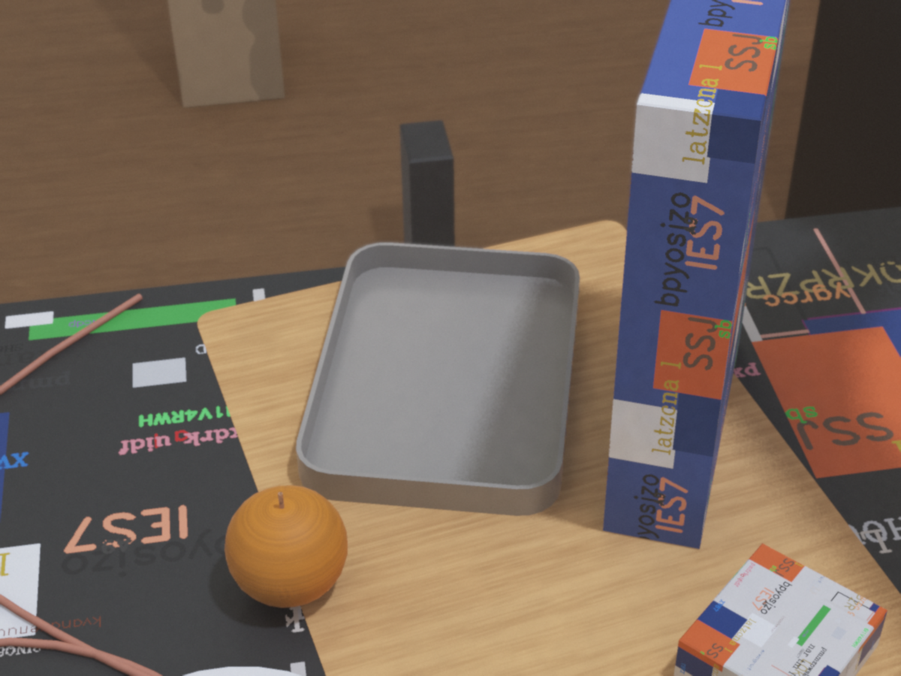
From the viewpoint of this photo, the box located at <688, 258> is 71.4 cm away.
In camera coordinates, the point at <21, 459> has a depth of 89.8 cm.
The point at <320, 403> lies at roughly 92.5 cm from the camera.
